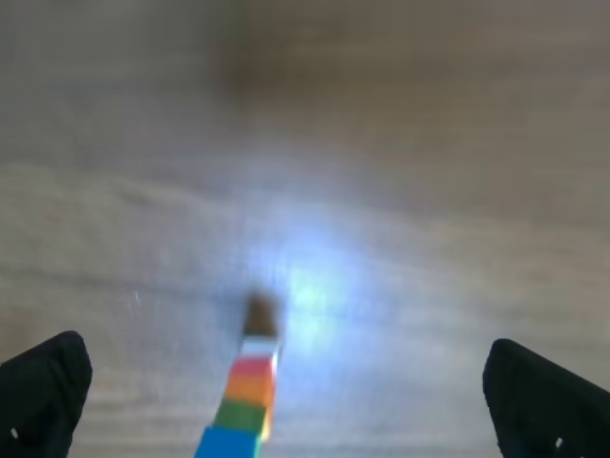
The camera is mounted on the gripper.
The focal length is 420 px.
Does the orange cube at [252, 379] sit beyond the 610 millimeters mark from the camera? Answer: No.
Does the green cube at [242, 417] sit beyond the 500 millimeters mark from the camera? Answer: No.
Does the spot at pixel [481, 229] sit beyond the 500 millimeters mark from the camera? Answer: No.
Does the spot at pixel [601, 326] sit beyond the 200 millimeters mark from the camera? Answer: Yes.
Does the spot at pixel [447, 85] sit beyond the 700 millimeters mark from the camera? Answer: No.
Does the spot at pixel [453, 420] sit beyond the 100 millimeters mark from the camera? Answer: Yes.
